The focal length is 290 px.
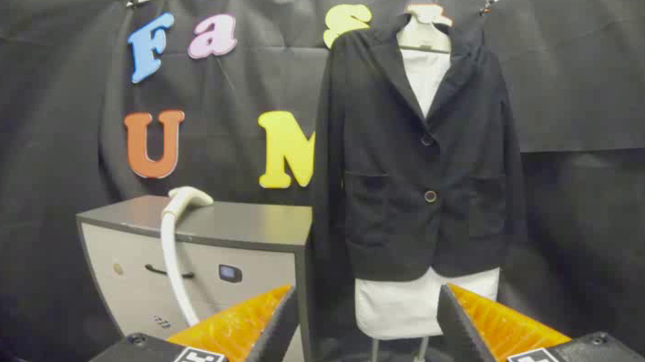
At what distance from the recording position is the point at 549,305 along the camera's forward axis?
61.8cm

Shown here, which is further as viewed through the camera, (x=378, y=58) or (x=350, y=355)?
(x=350, y=355)

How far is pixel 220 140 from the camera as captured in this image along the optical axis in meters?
1.024

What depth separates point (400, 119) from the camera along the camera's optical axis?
0.528 m

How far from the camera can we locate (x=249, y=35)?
966 mm

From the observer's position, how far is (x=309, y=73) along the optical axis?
99.1 centimetres

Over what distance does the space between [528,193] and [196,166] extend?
115.5cm

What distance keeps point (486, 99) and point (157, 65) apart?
3.908 ft

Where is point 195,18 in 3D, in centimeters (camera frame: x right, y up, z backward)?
(-57.5, 75.7, -95.5)

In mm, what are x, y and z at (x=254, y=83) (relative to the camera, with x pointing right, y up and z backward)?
(-259, 400, -993)

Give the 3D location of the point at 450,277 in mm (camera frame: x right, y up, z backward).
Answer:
(255, -234, -534)

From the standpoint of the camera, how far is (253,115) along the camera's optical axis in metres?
1.011

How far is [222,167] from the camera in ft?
3.404

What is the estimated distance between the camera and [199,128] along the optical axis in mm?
1016

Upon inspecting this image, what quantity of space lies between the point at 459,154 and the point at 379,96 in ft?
0.667

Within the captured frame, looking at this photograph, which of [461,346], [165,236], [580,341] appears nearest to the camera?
[580,341]

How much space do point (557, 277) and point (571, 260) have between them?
0.343ft

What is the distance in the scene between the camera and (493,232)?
20.81 inches

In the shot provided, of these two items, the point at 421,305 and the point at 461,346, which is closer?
the point at 461,346

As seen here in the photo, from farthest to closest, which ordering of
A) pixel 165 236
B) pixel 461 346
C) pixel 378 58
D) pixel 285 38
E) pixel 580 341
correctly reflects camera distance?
pixel 285 38, pixel 378 58, pixel 165 236, pixel 461 346, pixel 580 341

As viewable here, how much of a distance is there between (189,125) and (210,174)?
22.7cm

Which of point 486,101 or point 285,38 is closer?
point 486,101

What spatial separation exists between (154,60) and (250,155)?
66.4 centimetres
